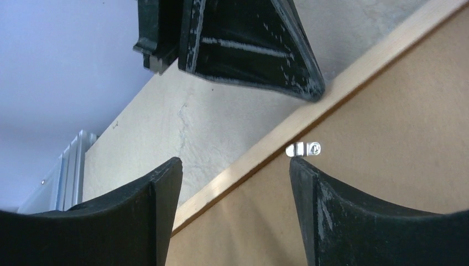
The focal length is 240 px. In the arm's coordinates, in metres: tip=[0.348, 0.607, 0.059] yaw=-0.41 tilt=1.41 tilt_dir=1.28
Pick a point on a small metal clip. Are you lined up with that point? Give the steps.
Small metal clip: pixel (300, 149)
Going straight down, the gripper lands at: (266, 175)
Gap right in the picture: about 0.029 m
Gap up in the picture: about 0.013 m
Picture right, in the arm's axes = (cos(yaw), sin(yaw)) = (cos(-0.41), sin(-0.41)) = (0.917, -0.399)
Picture up, in the arm's axes = (-sin(yaw), cos(yaw)) = (0.399, 0.917)
Move = gap right * picture right + gap up * picture up = 0.029 * (0.917, -0.399) + 0.013 * (0.399, 0.917) = (0.032, 0.000) m
Target = tip + move = (0.348, 0.607) + (0.032, 0.000) = (0.380, 0.607) m
Length of the move = sqrt(0.032^2 + 0.000^2) = 0.032 m
Lined up (within 0.02 m)? 0.032 >= 0.02, so no
